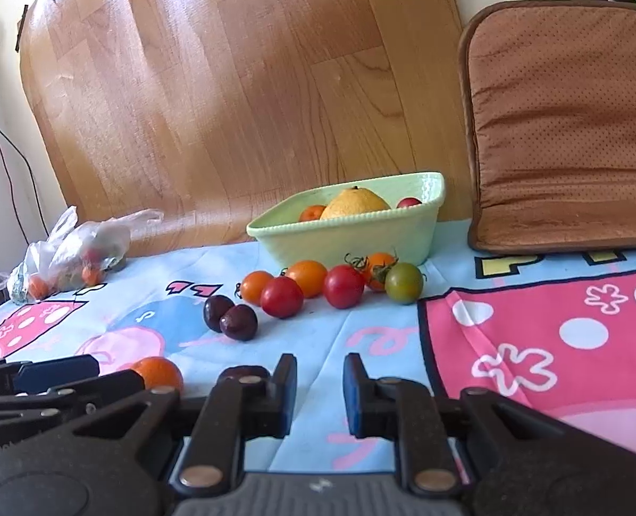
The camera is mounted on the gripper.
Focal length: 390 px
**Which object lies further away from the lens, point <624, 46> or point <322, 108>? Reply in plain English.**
Of point <624, 46> and point <322, 108>, the camera is farther from point <322, 108>.

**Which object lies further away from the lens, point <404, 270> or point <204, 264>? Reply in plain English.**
Of point <404, 270> and point <204, 264>, the camera is farther from point <204, 264>.

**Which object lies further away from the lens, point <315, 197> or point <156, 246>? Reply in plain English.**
Of point <315, 197> and point <156, 246>, the camera is farther from point <156, 246>.

